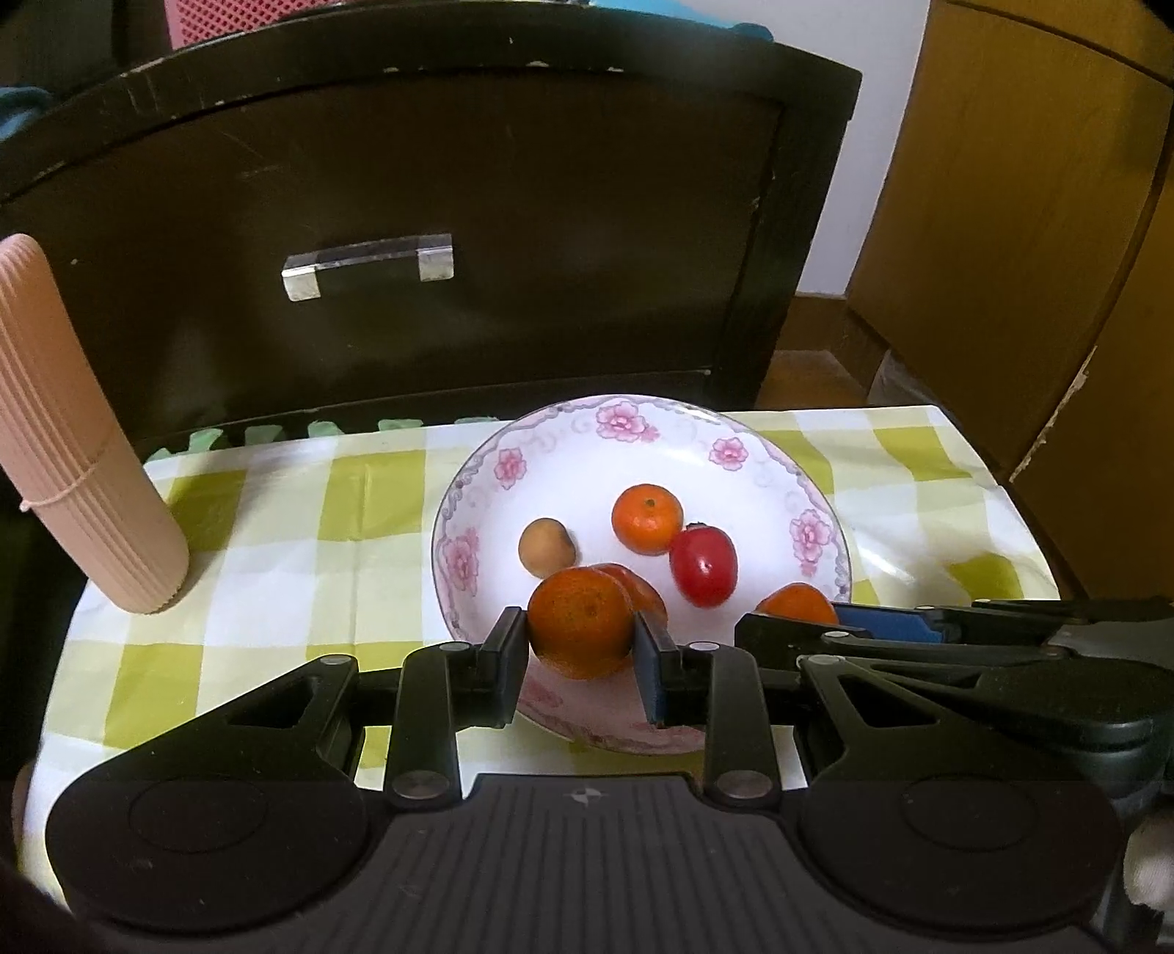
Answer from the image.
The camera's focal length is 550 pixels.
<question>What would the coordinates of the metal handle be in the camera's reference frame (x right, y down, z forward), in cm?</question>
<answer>[-8.3, -12.1, 24.7]</answer>
